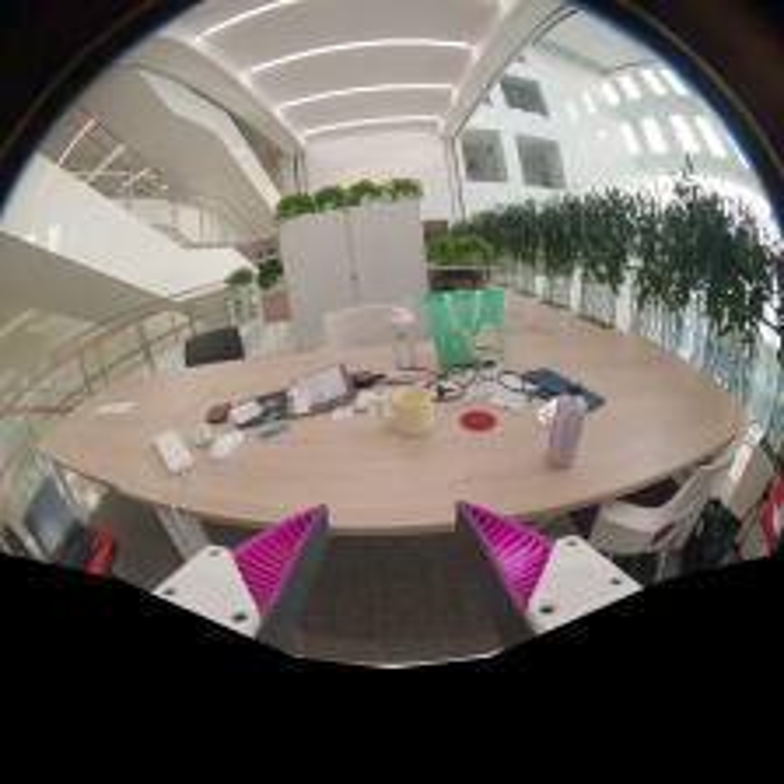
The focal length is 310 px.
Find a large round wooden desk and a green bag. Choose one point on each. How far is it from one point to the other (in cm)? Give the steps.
Large round wooden desk: pixel (351, 481), depth ~ 58.3 cm
Green bag: pixel (467, 327), depth ~ 98.7 cm
Offset in the image plane ~ 51.0 cm
Depth offset = 98.7 - 58.3 = 40.4 cm
Total distance = sqrt(offset in the image plane**2 + depth offset**2) = sqrt(51.0**2 + 40.4**2) = 65.1 cm
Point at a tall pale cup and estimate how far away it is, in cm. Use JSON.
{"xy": [565, 428], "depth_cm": 49.7}
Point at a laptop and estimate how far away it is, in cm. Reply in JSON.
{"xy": [316, 390], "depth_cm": 95.4}
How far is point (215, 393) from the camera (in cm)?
108.0
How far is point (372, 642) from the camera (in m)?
1.016
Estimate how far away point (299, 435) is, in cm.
75.3
